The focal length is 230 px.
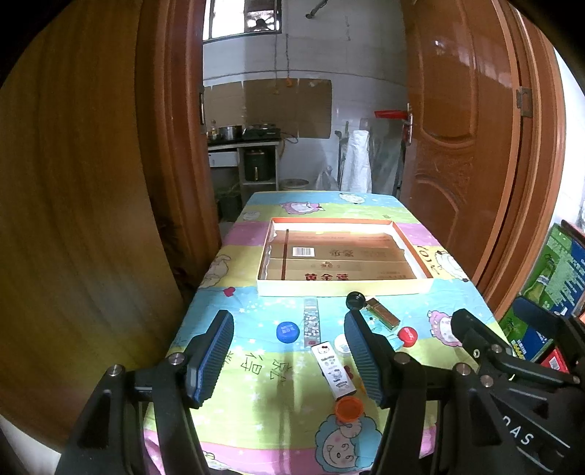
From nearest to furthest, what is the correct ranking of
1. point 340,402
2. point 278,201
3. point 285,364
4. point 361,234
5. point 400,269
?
point 340,402 → point 285,364 → point 400,269 → point 361,234 → point 278,201

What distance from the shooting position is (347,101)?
6.055 feet

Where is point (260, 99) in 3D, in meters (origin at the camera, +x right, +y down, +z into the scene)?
(-0.302, -1.565, 1.849)

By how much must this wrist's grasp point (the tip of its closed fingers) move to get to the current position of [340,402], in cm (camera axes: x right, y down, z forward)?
(5.5, 12.4, 7.0)

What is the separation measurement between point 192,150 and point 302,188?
1.82 m

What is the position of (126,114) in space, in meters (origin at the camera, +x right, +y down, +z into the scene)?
(-0.183, -0.158, 0.162)

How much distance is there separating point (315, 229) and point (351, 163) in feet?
4.18

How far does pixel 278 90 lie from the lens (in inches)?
70.68

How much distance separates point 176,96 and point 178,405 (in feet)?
1.25

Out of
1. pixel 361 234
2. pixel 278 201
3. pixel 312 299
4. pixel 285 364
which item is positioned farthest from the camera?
pixel 278 201

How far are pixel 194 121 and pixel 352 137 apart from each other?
1.45 m

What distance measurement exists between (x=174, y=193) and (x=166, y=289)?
0.487 feet

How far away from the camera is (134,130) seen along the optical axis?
185mm

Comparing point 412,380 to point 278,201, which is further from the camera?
point 278,201

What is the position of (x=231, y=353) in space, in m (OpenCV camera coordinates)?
(-0.074, 0.124, 0.259)

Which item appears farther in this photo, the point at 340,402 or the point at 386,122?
the point at 386,122

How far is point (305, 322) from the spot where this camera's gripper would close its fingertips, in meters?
0.17

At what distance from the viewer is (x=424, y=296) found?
334mm

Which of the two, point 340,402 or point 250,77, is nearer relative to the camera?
point 340,402

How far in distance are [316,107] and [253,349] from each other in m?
2.31

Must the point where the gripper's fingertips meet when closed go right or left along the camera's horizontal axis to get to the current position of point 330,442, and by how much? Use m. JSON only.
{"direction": "right", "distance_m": 0.041}

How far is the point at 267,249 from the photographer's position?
1.428ft

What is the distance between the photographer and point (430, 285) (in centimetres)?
33.2

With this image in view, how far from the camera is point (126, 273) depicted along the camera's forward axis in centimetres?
20.1

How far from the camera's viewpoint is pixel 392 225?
50.7 cm

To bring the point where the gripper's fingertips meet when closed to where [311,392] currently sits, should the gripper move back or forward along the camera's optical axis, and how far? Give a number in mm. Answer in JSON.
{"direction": "forward", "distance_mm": 86}

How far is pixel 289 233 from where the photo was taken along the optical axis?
0.52 metres
